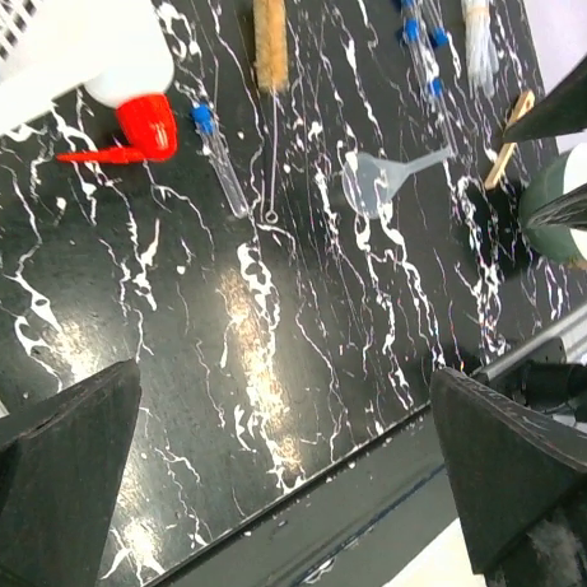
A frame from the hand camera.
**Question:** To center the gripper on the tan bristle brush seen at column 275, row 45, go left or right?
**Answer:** Left.

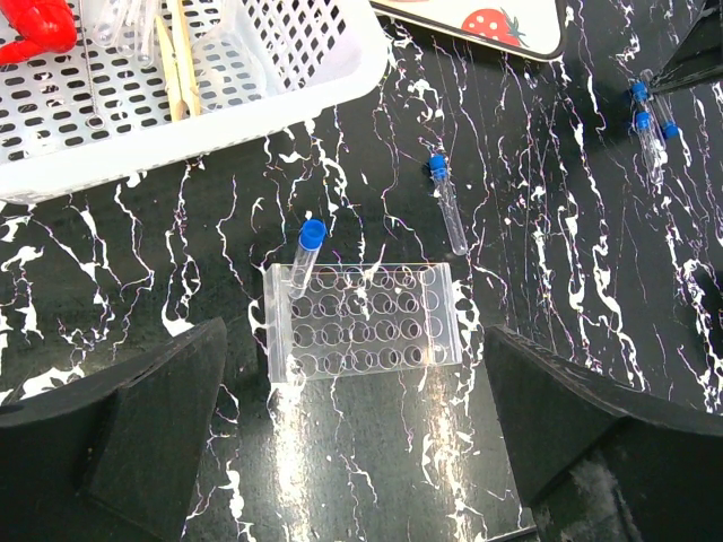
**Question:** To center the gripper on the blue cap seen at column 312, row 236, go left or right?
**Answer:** Left.

